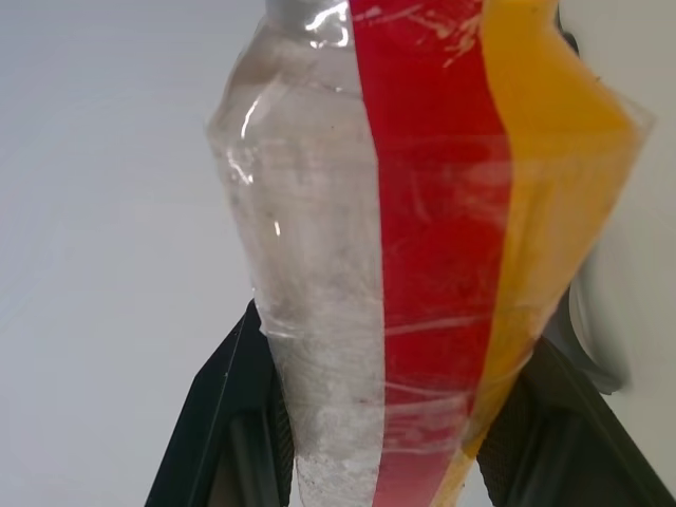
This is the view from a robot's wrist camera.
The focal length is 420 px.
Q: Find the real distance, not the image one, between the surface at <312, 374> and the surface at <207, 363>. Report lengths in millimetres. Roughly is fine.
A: 17
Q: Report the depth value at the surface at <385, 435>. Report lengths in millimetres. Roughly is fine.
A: 68
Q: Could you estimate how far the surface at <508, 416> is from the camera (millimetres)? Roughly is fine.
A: 68
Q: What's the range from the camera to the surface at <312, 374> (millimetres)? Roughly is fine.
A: 67
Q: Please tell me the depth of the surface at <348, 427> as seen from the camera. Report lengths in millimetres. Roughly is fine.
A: 68
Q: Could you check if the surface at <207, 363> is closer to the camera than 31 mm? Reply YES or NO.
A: NO
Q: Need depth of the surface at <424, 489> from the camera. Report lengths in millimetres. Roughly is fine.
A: 79
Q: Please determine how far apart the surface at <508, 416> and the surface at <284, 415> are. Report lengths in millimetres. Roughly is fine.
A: 37
